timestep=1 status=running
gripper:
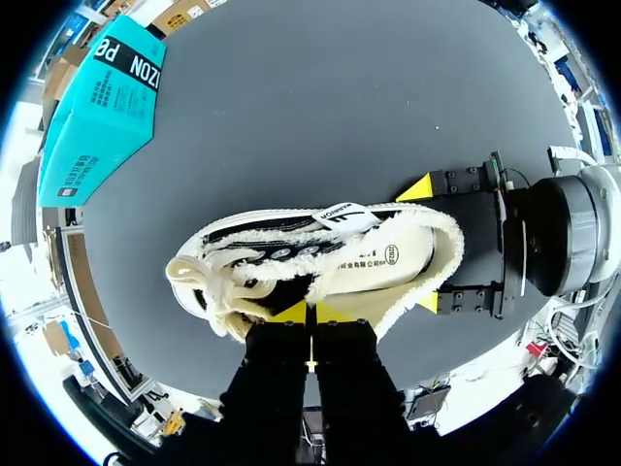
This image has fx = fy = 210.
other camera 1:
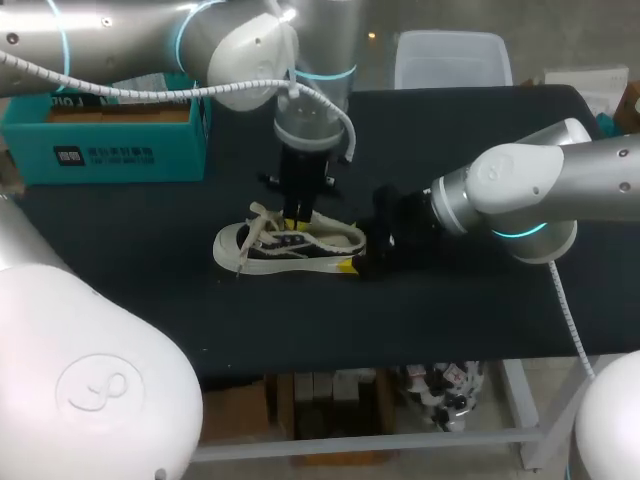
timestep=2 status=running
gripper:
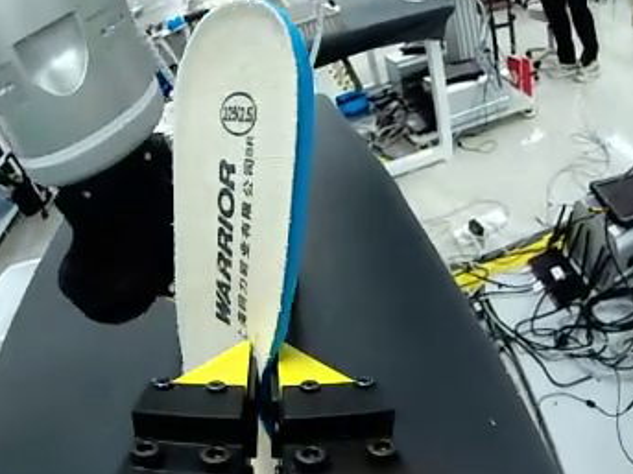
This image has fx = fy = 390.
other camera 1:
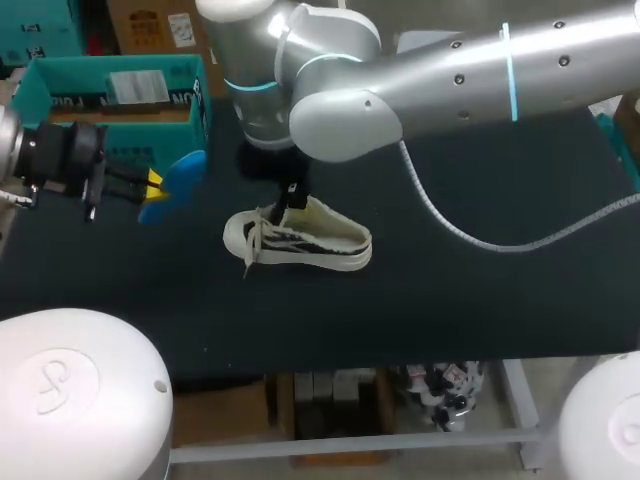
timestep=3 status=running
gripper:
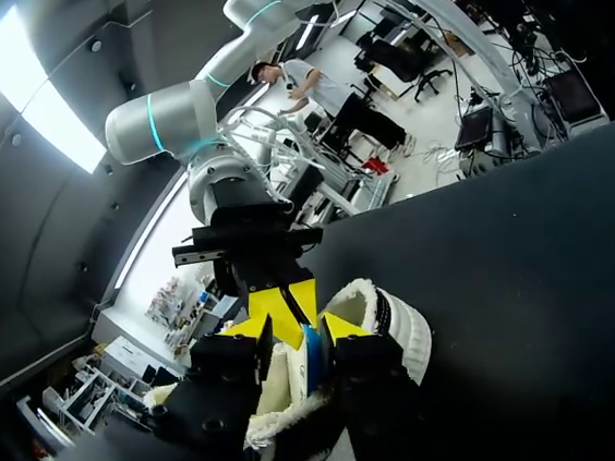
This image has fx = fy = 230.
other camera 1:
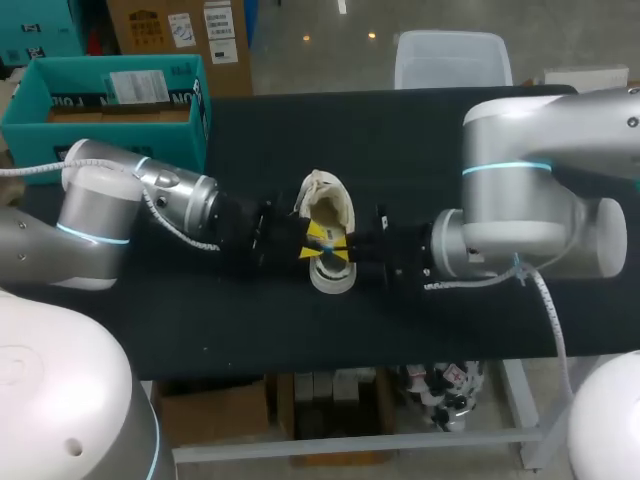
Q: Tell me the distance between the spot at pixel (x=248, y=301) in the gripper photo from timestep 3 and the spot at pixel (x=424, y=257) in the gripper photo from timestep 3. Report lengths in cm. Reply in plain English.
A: The real-world distance between the spot at pixel (x=248, y=301) in the gripper photo from timestep 3 and the spot at pixel (x=424, y=257) in the gripper photo from timestep 3 is approximately 13.3 centimetres.
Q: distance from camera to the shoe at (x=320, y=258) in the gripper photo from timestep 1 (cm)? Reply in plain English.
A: The distance between the lens and the shoe at (x=320, y=258) in the gripper photo from timestep 1 is 10.6 centimetres.
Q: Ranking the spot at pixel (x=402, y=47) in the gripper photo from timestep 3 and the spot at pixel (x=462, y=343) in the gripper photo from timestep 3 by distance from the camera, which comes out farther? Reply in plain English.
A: Of the pair the spot at pixel (x=402, y=47) in the gripper photo from timestep 3 and the spot at pixel (x=462, y=343) in the gripper photo from timestep 3, the one farther out is the spot at pixel (x=402, y=47) in the gripper photo from timestep 3.
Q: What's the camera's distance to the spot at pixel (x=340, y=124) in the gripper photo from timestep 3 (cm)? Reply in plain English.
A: From the lens, the spot at pixel (x=340, y=124) in the gripper photo from timestep 3 is about 217.5 centimetres away.
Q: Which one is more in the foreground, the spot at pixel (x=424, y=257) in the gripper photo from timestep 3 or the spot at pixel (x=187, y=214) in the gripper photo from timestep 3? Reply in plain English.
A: Comparing the spot at pixel (x=424, y=257) in the gripper photo from timestep 3 and the spot at pixel (x=187, y=214) in the gripper photo from timestep 3, the smaller distance from the camera belongs to the spot at pixel (x=424, y=257) in the gripper photo from timestep 3.
